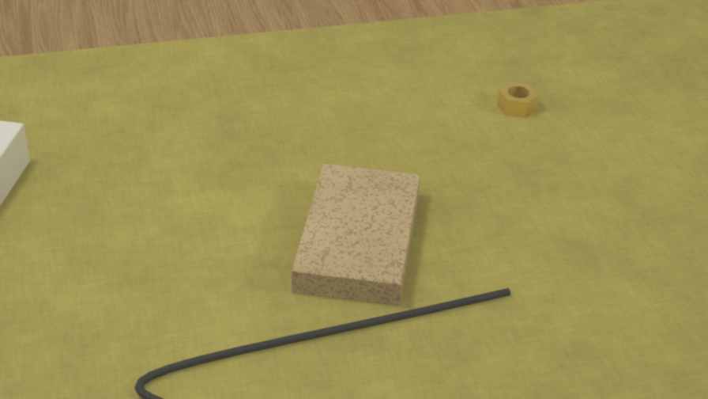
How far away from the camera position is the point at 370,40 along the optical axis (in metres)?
1.201

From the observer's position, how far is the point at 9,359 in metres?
0.828

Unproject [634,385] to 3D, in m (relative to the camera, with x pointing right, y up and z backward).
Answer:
(0.195, -0.129, -0.828)

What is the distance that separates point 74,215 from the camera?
0.959 meters

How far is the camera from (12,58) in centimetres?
115.0

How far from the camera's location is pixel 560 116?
3.607 ft

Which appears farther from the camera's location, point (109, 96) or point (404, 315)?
point (109, 96)

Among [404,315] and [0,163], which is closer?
[404,315]

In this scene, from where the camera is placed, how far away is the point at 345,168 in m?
0.985

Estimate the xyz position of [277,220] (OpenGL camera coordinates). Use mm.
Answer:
(-62, -17, -963)

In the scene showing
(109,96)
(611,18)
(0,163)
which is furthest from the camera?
(611,18)

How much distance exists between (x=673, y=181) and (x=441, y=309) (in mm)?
272

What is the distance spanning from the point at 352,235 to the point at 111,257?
0.610 ft

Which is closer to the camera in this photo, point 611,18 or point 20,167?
point 20,167

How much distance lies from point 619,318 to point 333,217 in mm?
231

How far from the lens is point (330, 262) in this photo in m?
0.888

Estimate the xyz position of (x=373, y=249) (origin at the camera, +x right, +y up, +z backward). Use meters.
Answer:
(0.015, -0.038, -0.902)

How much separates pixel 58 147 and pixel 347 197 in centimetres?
26.7

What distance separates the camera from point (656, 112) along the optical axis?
1.111 m

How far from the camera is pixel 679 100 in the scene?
1.128 meters

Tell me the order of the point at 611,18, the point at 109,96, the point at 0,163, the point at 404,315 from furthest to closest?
the point at 611,18 → the point at 109,96 → the point at 0,163 → the point at 404,315

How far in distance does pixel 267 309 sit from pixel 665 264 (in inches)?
12.37

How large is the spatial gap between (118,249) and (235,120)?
0.201 metres
